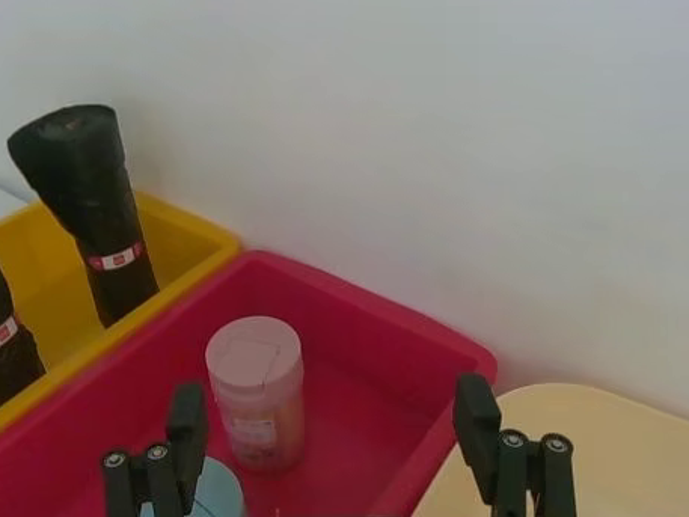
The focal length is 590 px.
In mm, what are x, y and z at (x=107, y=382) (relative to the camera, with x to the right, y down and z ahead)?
(-128, 67, 313)

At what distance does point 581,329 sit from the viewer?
0.957ft

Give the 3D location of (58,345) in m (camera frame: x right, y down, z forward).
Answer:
(-0.209, 0.064, 0.418)

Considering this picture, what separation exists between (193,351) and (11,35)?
0.302m

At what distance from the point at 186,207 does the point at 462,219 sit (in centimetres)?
22.2

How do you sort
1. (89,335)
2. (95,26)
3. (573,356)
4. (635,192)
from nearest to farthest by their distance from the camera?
1. (635,192)
2. (573,356)
3. (95,26)
4. (89,335)

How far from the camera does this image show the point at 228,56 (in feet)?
1.093

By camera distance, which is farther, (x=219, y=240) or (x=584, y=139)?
(x=219, y=240)

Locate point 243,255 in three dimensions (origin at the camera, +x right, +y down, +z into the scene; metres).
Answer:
(-0.067, -0.002, 0.390)

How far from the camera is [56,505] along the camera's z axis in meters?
0.309

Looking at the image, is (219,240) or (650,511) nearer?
(650,511)

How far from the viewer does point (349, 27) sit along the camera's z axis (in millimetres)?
279

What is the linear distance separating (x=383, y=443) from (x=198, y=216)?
0.208 metres

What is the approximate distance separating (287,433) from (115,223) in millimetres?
168

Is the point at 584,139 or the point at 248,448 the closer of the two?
the point at 584,139

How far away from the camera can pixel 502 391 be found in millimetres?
339

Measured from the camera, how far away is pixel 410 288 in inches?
13.48

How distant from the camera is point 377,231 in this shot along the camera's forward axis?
1.101ft

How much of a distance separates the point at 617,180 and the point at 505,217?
0.054 m

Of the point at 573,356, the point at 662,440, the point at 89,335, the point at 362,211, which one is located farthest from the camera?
the point at 89,335

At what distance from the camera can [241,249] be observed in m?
0.402

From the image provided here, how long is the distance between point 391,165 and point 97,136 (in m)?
0.168

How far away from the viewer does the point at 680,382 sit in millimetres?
275
